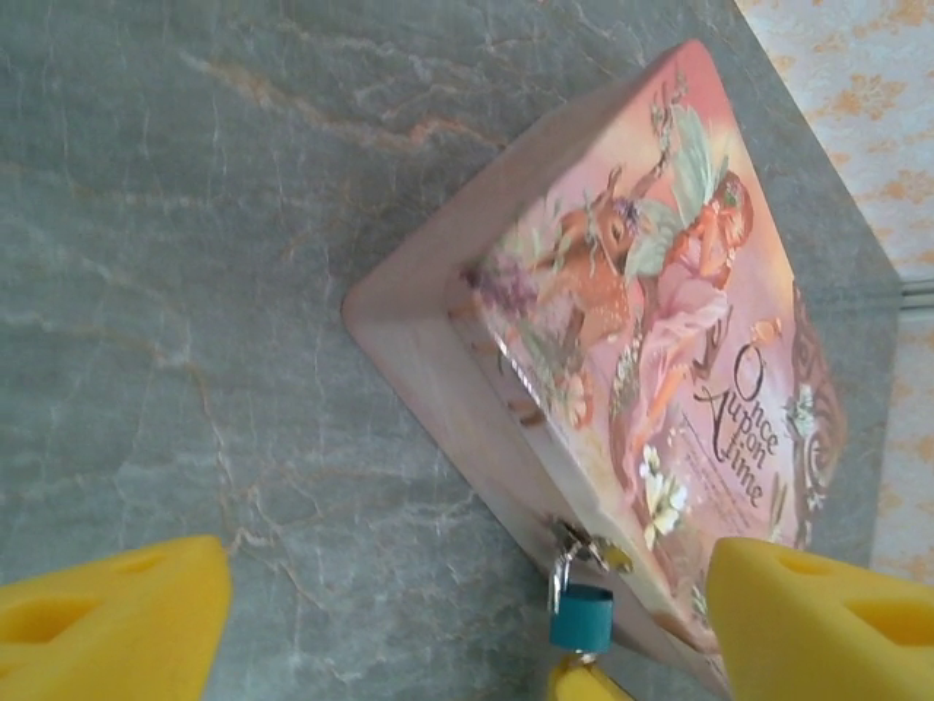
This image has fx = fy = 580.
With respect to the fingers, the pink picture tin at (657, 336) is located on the right.
